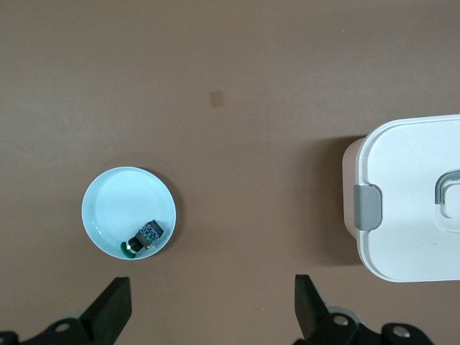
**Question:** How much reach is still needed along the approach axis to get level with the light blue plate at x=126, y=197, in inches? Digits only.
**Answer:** 15.2

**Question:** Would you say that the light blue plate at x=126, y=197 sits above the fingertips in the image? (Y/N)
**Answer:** Y

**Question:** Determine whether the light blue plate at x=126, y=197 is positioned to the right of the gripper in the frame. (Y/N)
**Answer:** N

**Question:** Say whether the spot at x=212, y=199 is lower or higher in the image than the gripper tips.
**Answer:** higher

